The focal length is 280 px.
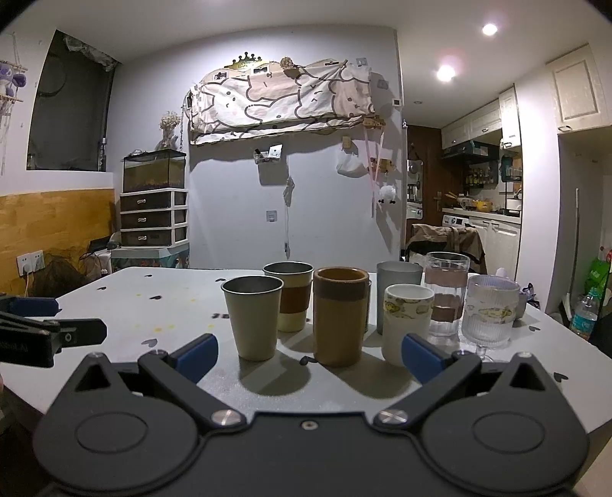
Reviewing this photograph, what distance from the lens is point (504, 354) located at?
342 mm

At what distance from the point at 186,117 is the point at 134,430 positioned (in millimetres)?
1610

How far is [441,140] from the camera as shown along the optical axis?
3.04 metres

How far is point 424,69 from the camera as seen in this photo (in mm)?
1566

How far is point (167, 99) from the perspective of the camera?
1254mm

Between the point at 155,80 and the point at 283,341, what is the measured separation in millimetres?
1695

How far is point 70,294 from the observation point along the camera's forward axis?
1.792 feet

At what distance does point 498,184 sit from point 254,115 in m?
2.59

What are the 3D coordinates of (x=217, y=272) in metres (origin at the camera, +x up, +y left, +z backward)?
(-0.019, 0.277, -0.810)

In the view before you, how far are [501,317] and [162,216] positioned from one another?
1.33m

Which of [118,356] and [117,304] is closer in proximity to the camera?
[118,356]

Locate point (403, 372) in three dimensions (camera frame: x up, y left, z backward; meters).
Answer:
(-0.136, -0.116, -0.330)

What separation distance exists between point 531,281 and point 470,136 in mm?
1656

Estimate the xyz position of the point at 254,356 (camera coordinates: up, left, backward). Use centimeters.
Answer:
(-12.0, 7.6, -35.9)

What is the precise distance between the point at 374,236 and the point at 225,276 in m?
0.84

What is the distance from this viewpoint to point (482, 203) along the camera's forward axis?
2528mm

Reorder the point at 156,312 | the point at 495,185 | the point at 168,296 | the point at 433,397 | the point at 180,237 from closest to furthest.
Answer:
1. the point at 433,397
2. the point at 156,312
3. the point at 168,296
4. the point at 180,237
5. the point at 495,185

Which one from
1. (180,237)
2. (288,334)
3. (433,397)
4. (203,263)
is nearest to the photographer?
(433,397)

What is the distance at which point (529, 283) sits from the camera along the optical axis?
150.2 cm

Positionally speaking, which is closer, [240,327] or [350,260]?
[240,327]

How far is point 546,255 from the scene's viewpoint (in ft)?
4.38

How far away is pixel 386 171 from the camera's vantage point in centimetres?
128.7

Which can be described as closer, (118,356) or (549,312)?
(118,356)
